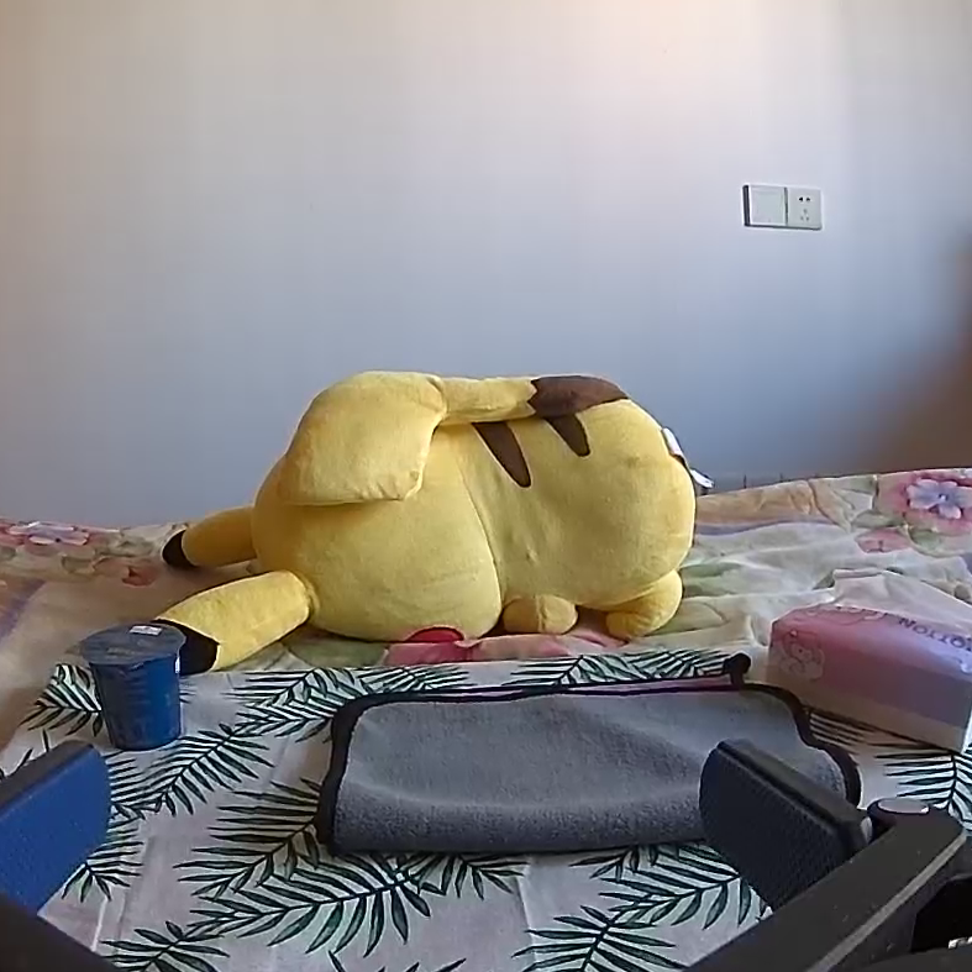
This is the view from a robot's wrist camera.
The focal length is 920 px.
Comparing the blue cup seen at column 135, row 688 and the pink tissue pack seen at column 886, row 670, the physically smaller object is the blue cup.
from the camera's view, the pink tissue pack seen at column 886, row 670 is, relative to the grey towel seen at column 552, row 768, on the right.
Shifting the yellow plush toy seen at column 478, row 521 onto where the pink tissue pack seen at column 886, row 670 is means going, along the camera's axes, 0.246 metres right, 0.096 metres down and 0.229 metres back.
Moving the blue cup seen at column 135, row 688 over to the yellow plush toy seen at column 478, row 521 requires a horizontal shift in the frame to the right.
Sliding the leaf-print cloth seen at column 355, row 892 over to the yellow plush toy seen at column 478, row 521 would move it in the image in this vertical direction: up.
